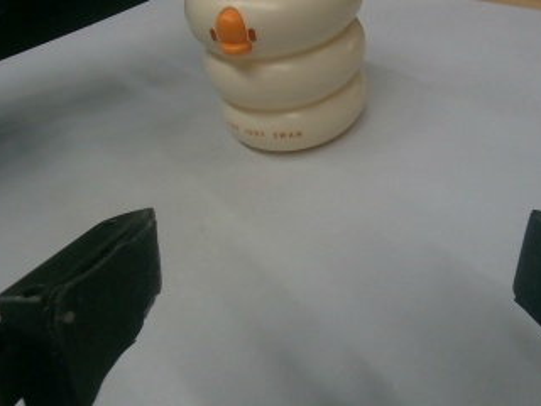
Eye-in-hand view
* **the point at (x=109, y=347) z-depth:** 7.1 centimetres
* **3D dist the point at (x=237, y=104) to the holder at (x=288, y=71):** 4.1 centimetres
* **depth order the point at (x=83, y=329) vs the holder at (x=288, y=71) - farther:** the holder at (x=288, y=71)
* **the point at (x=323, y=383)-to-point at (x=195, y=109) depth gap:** 16.3 centimetres
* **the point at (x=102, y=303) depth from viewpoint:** 6.8 centimetres
